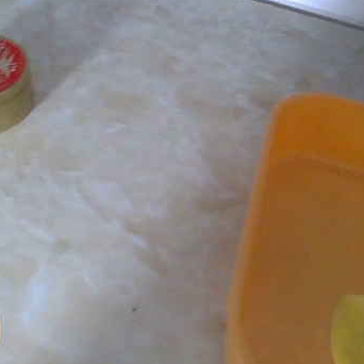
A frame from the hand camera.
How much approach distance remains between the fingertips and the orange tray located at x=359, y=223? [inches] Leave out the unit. 8.2
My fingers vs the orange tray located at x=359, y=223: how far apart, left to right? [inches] 6.1 right
